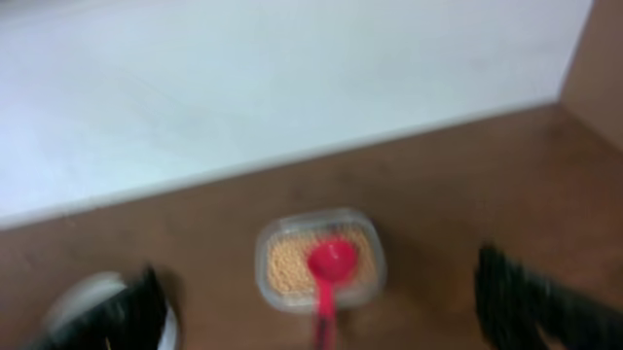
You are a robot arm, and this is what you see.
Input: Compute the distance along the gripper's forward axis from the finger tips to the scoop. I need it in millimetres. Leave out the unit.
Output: 255
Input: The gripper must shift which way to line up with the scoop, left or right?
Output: right
